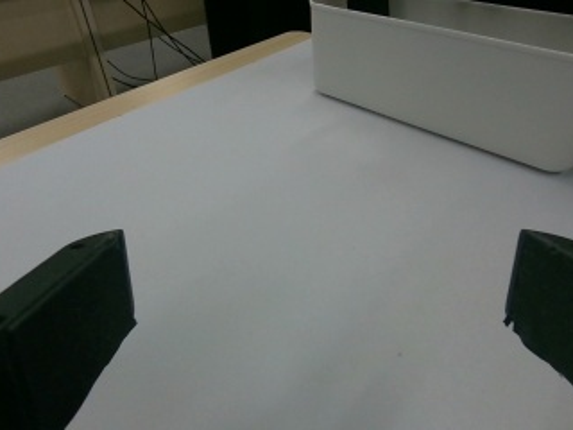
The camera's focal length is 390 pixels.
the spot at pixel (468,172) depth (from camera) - 0.331 metres
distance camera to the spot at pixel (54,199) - 0.304 metres
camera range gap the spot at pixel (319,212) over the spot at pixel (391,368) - 0.093 metres
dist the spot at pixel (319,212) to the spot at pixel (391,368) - 0.127 metres
